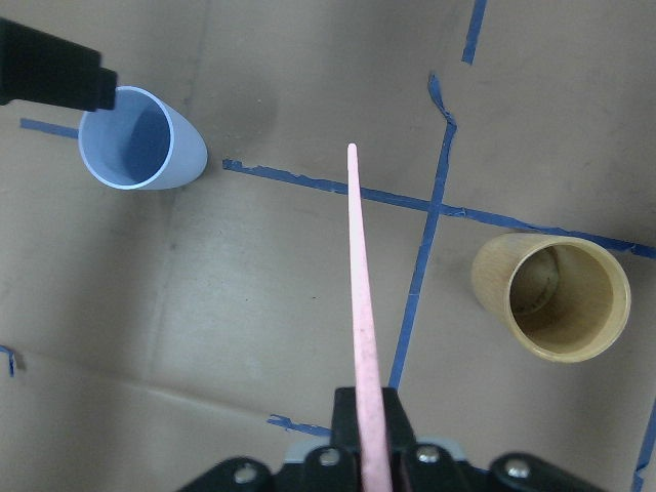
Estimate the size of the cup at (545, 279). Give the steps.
Real size ≈ 11.9 cm
Edge pixels: (501, 236), (611, 343)
Size in the image = sqrt((611 - 501)^2 + (343 - 236)^2) = 153 px
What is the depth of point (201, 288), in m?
0.476
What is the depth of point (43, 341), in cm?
50.0
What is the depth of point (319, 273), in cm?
46.0
